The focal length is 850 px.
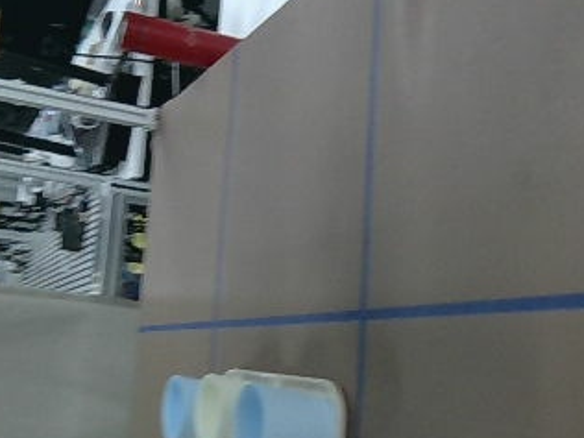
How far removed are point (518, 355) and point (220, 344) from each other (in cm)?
58.7

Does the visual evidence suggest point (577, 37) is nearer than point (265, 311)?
Yes

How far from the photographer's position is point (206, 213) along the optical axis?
1.25 meters

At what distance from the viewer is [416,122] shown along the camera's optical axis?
2.447 ft

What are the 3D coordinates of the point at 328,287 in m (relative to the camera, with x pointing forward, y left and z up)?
(0.858, -0.036, -0.069)

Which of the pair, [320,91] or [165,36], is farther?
[165,36]

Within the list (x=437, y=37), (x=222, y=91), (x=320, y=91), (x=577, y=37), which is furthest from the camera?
(x=222, y=91)

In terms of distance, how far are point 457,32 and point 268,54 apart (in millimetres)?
431

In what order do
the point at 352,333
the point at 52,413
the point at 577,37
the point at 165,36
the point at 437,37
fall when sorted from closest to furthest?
1. the point at 577,37
2. the point at 437,37
3. the point at 352,333
4. the point at 165,36
5. the point at 52,413

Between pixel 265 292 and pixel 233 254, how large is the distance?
0.12 metres

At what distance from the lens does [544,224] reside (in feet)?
1.90

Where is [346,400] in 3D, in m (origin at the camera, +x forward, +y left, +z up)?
(0.792, -0.050, -0.167)

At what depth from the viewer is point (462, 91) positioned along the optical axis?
2.266 ft

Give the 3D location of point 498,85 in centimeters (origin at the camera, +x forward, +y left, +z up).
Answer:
(64.9, -15.6, 10.1)

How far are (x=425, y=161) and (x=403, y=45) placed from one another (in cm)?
12.6

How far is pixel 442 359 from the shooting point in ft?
2.18

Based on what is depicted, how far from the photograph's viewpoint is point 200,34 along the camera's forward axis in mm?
1417

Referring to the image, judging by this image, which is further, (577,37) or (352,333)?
(352,333)

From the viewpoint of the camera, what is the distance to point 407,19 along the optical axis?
0.79 m

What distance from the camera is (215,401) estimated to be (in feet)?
2.91

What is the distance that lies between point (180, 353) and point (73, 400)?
0.84 metres

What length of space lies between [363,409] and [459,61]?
0.31 m

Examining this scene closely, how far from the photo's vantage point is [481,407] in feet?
2.01
